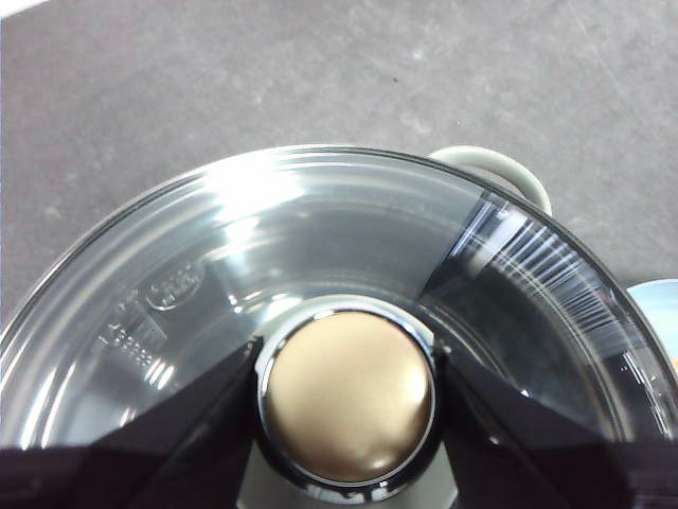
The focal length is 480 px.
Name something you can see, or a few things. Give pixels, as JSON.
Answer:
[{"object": "glass lid", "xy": [319, 319]}]

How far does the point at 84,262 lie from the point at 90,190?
0.201 metres

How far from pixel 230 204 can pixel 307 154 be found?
41mm

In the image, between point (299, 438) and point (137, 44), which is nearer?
point (299, 438)

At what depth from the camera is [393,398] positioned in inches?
3.98

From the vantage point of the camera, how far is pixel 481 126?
1.324ft

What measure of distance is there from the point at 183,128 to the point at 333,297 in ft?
1.063

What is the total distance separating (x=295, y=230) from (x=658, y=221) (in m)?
0.301

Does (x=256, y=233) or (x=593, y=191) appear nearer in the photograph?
(x=256, y=233)

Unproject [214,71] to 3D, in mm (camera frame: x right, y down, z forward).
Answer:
(-115, -160, 421)

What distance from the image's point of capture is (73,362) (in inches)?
6.93

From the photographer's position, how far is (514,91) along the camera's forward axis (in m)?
0.424

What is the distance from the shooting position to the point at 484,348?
0.711 feet

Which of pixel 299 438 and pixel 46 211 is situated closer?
pixel 299 438

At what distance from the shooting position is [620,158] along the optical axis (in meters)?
0.394

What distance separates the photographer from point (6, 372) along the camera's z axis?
0.164 metres

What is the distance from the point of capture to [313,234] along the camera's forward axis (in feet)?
0.712

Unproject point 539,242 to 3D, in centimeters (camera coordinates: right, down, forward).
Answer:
(8.0, -0.5, 20.1)
